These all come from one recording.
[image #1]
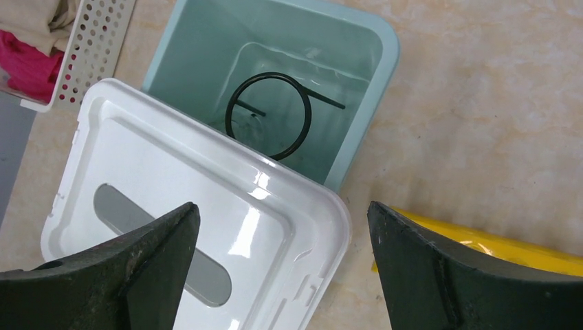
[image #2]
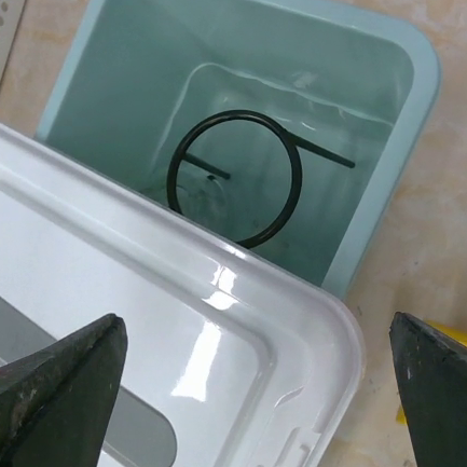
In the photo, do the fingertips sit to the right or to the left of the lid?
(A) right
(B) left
A
